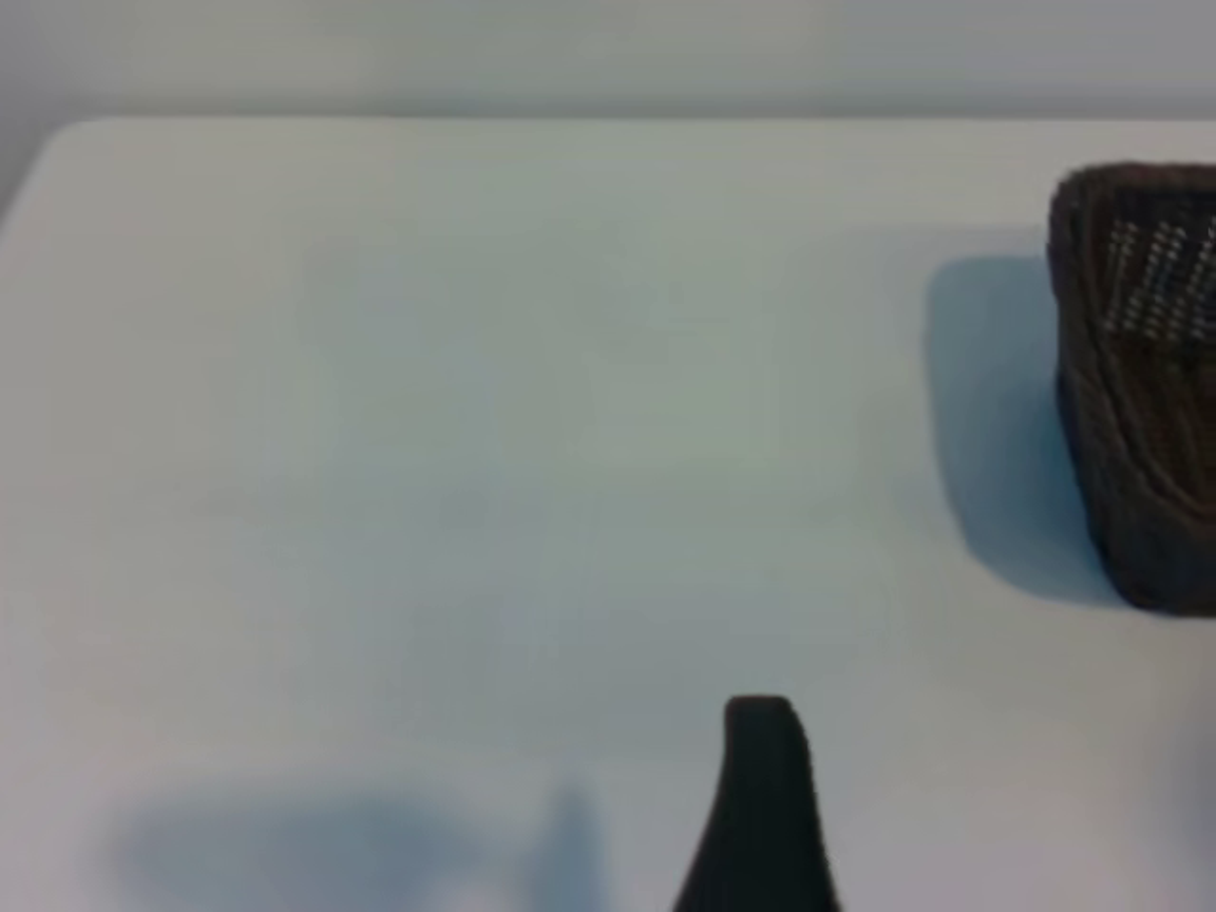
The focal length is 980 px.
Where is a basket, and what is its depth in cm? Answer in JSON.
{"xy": [1133, 227], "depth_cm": 43.0}
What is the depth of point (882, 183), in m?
0.561
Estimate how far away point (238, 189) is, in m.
0.550
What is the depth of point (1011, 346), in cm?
47.9
